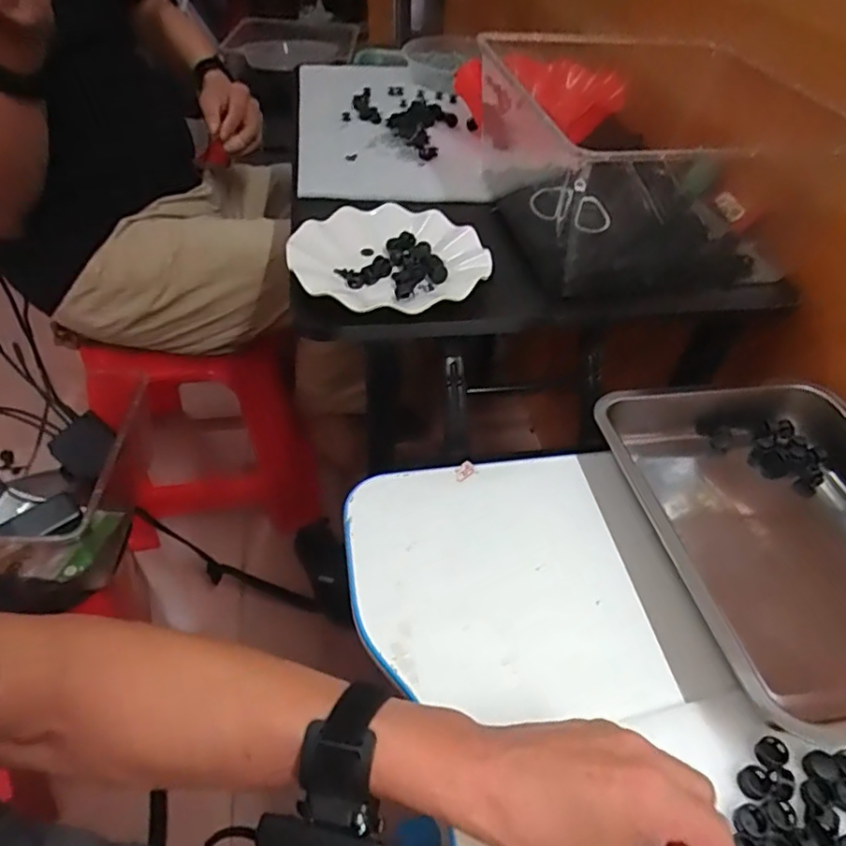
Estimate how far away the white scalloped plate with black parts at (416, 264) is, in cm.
58.3
